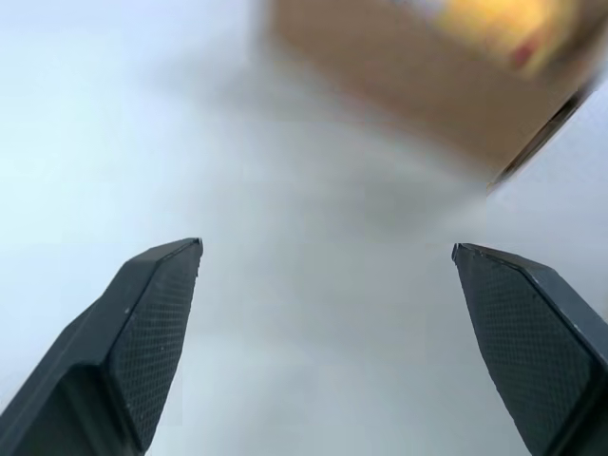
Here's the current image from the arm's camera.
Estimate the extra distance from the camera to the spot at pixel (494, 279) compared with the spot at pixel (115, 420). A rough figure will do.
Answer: 2 centimetres
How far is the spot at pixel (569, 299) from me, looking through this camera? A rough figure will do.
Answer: 7 centimetres
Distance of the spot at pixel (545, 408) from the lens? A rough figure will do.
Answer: 6 centimetres
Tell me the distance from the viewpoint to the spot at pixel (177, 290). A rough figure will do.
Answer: 8 centimetres
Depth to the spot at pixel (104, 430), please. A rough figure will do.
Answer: 6 centimetres
